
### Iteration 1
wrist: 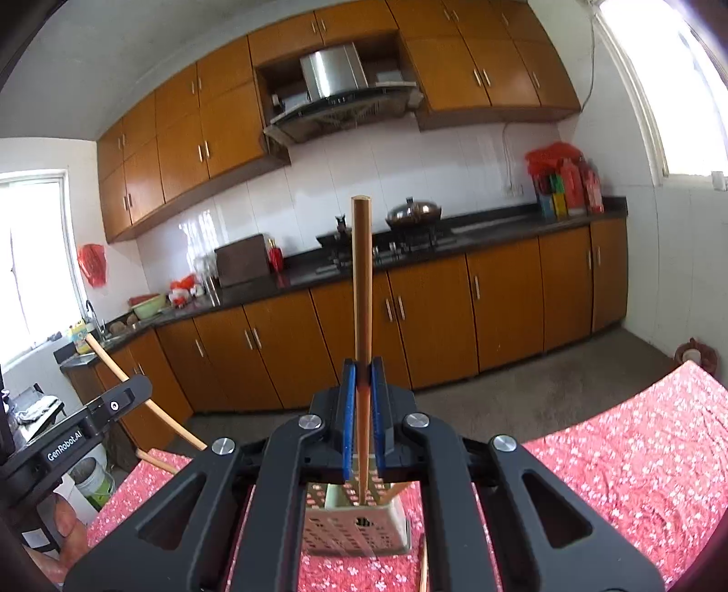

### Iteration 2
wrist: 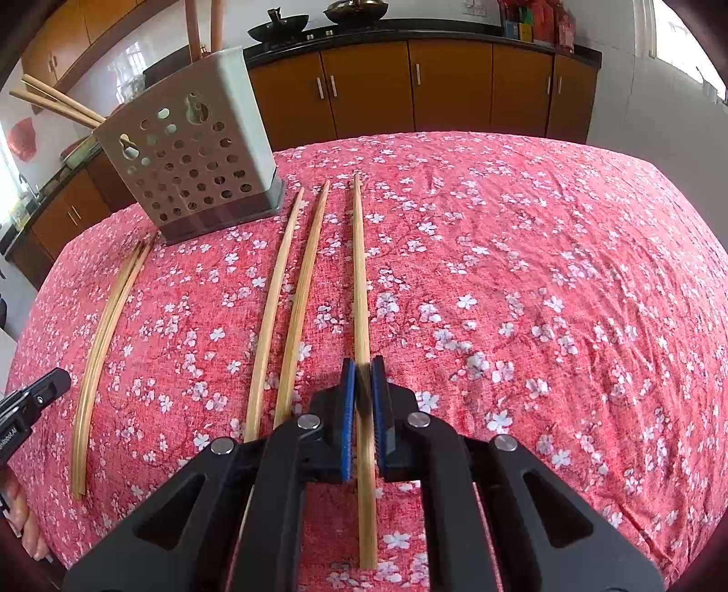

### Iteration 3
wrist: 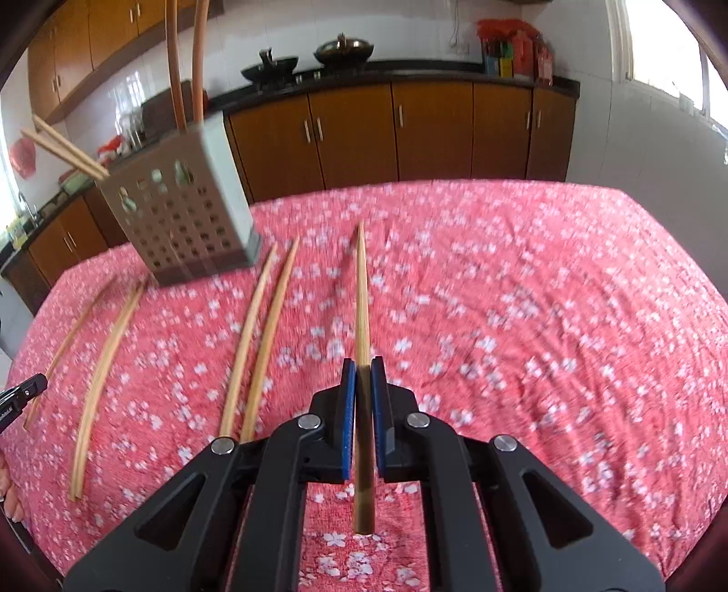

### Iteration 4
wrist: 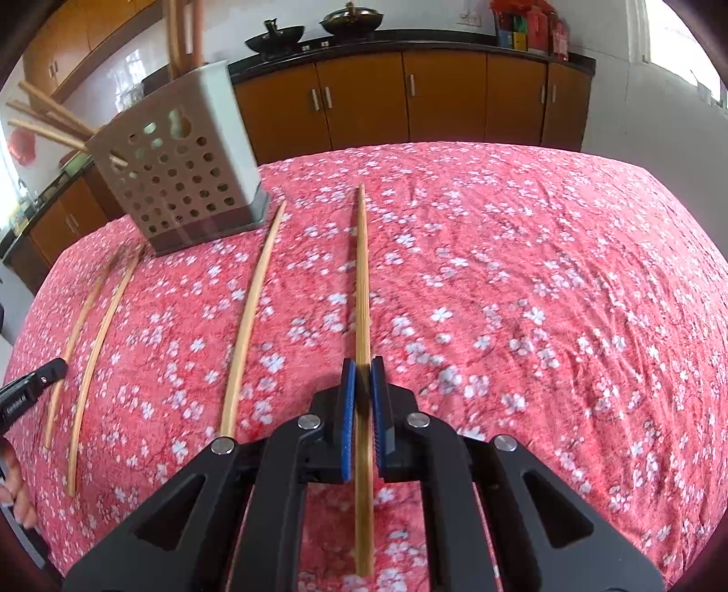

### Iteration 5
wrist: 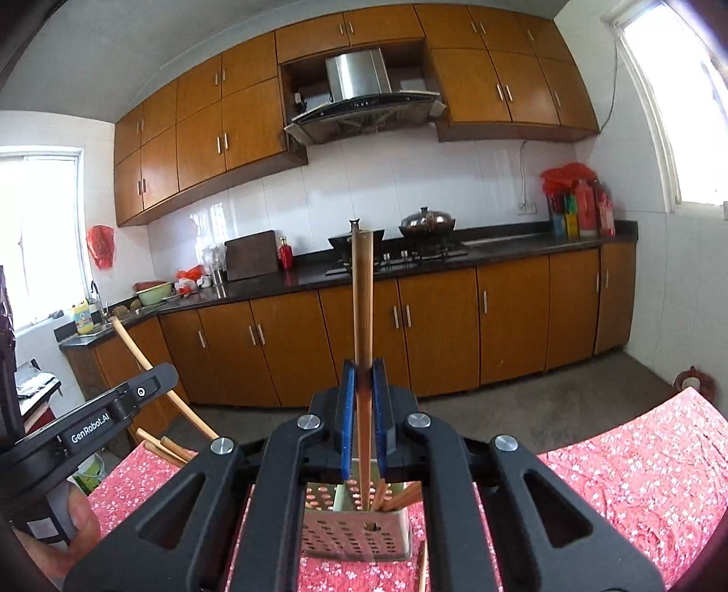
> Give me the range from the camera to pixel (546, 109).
1.18 m
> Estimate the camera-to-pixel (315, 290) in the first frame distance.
1.37 m
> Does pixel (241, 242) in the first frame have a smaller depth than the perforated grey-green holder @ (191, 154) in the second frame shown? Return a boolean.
false
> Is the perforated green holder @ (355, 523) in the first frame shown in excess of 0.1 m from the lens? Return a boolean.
true
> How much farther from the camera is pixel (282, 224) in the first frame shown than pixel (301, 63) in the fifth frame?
0.57 m
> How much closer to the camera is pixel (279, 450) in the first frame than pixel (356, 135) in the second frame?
1.17 m
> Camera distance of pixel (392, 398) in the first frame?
0.09 m
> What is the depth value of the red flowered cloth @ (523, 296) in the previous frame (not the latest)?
0.15 m
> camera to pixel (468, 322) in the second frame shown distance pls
0.14 m
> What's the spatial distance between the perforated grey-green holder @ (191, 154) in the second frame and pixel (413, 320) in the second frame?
0.20 m
